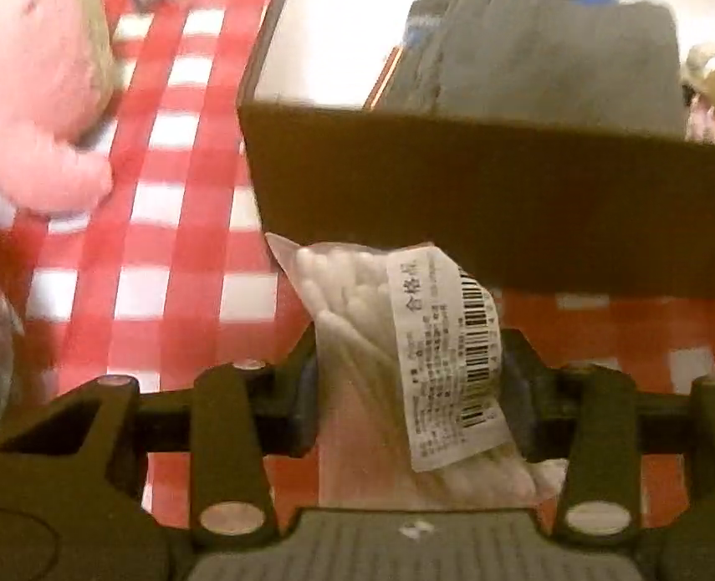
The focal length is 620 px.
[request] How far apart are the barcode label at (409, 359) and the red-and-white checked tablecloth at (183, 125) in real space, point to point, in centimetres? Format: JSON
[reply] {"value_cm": 27.6}
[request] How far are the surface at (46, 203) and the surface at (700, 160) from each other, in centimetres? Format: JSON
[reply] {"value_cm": 30.8}
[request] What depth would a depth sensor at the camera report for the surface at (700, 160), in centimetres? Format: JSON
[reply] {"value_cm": 20.3}
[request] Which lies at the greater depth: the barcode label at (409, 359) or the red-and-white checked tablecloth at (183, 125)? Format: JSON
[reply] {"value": "red-and-white checked tablecloth"}
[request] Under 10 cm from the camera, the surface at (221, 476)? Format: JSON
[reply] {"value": true}
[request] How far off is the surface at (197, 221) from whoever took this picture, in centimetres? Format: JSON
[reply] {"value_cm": 32.4}
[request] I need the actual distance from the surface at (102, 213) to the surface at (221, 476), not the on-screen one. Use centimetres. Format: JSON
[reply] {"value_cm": 28.6}
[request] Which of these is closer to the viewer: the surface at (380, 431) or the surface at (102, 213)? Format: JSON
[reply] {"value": "surface at (380, 431)"}
